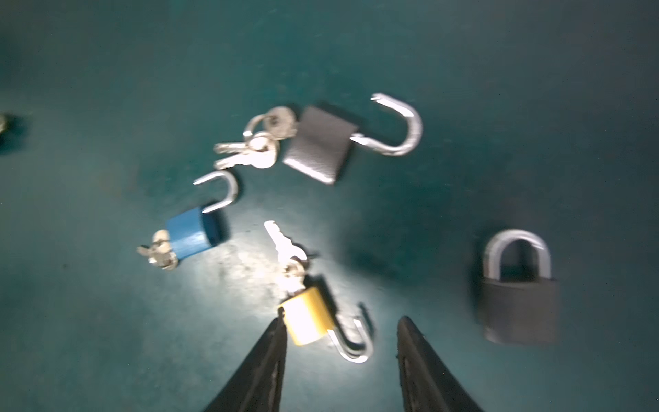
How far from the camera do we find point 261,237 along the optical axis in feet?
0.459

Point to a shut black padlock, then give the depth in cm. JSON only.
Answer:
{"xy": [519, 306], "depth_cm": 10.8}

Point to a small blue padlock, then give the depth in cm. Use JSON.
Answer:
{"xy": [194, 232], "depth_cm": 13.4}

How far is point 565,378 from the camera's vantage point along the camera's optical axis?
0.387 ft

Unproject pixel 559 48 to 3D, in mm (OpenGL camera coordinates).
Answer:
(102, 66, -109)

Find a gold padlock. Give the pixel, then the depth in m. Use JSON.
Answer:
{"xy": [308, 316], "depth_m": 0.126}

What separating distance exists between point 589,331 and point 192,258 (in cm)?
22.2

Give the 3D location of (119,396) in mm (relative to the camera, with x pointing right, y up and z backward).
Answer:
(-159, -131, -165)

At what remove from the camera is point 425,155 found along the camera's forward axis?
4.79 inches

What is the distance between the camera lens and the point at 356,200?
129mm

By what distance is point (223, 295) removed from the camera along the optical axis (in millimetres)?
146

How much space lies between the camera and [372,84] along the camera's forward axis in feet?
0.406

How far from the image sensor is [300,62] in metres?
0.129

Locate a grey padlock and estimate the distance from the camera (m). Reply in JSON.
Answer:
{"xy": [320, 143], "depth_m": 0.118}

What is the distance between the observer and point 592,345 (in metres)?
0.115

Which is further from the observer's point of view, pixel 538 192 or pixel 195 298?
pixel 195 298

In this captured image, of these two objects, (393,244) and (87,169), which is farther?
(87,169)

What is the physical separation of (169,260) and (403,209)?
147 millimetres

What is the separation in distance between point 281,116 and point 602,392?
0.211 meters

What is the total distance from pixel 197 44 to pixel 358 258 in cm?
15.2

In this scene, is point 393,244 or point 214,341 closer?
point 393,244
